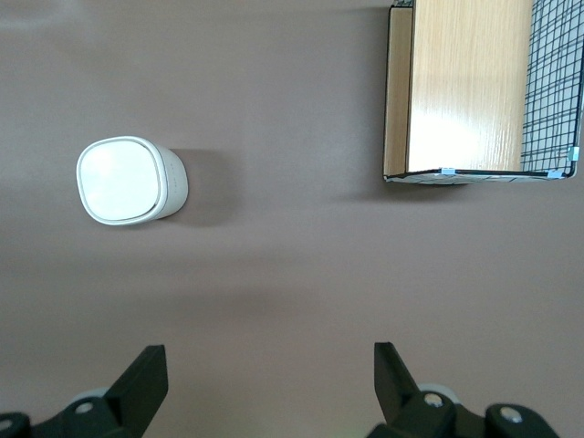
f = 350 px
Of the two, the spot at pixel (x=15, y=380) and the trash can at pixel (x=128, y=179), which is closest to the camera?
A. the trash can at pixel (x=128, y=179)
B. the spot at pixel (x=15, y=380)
A.
